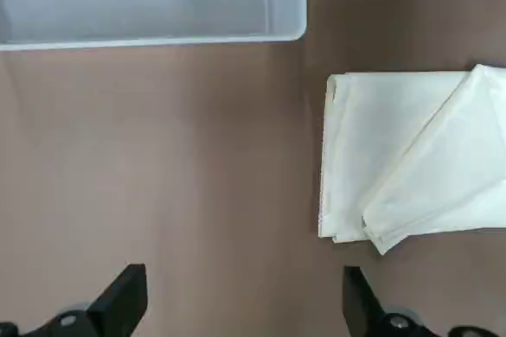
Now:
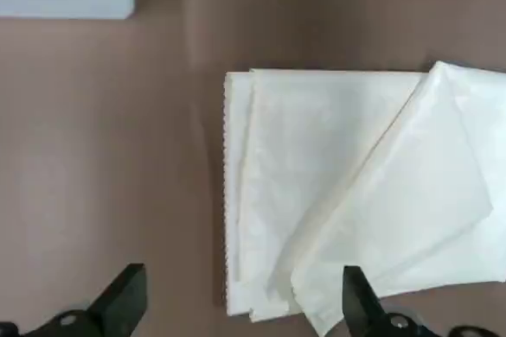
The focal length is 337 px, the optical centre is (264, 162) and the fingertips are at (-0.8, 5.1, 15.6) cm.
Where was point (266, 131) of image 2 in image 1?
[353, 115]
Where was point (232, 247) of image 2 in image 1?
[325, 191]
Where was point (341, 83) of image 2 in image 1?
[406, 80]
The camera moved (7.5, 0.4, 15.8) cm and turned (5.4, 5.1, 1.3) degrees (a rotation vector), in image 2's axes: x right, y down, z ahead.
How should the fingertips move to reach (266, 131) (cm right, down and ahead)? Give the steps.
In image 1: (353, 115)
Lens distortion: small
Corrected for the turn = (353, 115) rotated by (-5.4, -5.1, -1.3) degrees = (320, 146)
Disparity in x = 320 - 266 = 54 px
Pixels from centre = 320 - 264 = 56 px
Depth = (focal length × move right - pixels from centre × move ahead) / disparity = (337 × 7.5 - 56 × 15.8) / 54 = (2527.5 - 884.8) / 54 = 1642.7 / 54 = 30.4 cm
Right of the camera = (x - centre x) × depth / focal length = (266 - 264) × 30.4 / 337 = 0.2 cm
Down from the camera = (y - centre y) × depth / focal length = (131 - 162) × 30.4 / 337 = -2.8 cm
Offset = (right, down, depth) - fingertips = (0.2, -2.8, 30.4) - (-0.8, 5.1, 15.6) = (1.0, -7.9, 14.8) cm
Would the fingertips close on that exact spot? no
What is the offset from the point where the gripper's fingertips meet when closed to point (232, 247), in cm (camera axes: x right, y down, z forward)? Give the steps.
In image 1: (325, 191)
Lens distortion: small
Corrected for the turn = (325, 191) rotated by (-5.4, -5.1, -1.3) degrees = (296, 222)
Disparity in x = 296 - 232 = 64 px
Pixels from centre = 296 - 264 = 32 px
Depth = (focal length × move right - pixels from centre × move ahead) / disparity = (337 × 7.5 - 32 × 15.8) / 64 = (2527.5 - 505.6) / 64 = 2021.9 / 64 = 31.6 cm
Right of the camera = (x - centre x) × depth / focal length = (232 - 264) × 31.6 / 337 = -3.0 cm
Down from the camera = (y - centre y) × depth / focal length = (247 - 162) × 31.6 / 337 = 8.0 cm
Offset = (right, down, depth) - fingertips = (-3.0, 8.0, 31.6) - (-0.8, 5.1, 15.6) = (-2.2, 2.9, 16.0) cm
Would the fingertips close on that exact spot? no
